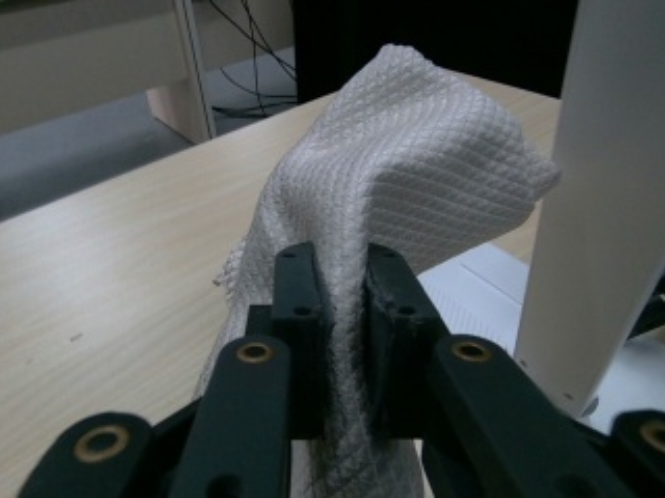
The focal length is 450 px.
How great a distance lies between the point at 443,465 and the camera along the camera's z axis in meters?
0.07

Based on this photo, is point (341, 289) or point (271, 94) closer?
point (341, 289)

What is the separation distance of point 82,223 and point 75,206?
0.118ft

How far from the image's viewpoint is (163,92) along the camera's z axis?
195.5cm

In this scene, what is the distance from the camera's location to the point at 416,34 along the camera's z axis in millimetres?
1449

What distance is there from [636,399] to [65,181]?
6.567 feet

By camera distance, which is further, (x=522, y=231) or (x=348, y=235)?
(x=522, y=231)

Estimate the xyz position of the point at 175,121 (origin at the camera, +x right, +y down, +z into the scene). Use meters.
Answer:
(-0.717, -0.583, 2.008)

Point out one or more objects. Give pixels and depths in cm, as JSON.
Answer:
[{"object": "white woven cloth", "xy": [400, 177], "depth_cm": 10.3}]

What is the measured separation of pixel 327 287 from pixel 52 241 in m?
0.40

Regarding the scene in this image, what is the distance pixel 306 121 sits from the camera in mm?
581

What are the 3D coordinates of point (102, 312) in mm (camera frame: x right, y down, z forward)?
(-176, 48, 332)

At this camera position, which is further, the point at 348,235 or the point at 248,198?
the point at 248,198

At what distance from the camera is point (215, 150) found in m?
0.53

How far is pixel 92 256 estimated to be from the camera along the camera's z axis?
38.2 centimetres

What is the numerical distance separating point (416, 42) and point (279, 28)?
1.990ft

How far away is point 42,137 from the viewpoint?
82.21 inches

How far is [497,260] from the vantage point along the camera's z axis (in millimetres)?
345
